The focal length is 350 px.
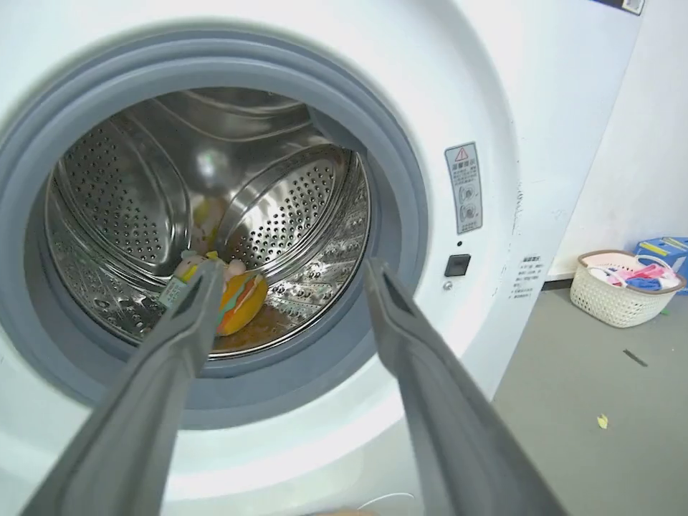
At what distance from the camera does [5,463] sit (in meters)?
0.255

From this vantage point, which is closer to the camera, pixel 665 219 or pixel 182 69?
pixel 182 69

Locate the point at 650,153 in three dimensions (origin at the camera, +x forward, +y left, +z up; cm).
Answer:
(117.8, -96.5, 33.3)

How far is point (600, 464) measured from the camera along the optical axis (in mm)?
744

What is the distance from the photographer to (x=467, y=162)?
11.66 inches

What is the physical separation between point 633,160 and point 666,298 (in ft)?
1.449

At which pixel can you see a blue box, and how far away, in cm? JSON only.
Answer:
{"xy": [678, 250], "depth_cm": 132.7}

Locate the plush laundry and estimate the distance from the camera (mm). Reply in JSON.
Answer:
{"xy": [237, 300], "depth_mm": 557}

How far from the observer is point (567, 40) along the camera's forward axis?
253mm

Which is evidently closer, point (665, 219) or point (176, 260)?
point (176, 260)

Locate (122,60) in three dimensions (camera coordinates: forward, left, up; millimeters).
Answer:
(179, 124, 112)

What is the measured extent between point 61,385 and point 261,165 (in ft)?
1.475

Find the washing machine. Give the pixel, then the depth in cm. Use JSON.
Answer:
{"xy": [491, 107], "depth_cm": 26.9}

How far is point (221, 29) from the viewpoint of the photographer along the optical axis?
0.192 meters

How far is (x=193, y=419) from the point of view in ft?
1.063

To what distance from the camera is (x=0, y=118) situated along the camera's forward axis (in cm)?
16.9

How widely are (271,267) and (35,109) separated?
1.720ft

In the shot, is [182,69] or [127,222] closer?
[182,69]

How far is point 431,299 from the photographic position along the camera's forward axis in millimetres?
357

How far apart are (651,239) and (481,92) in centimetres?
153.6
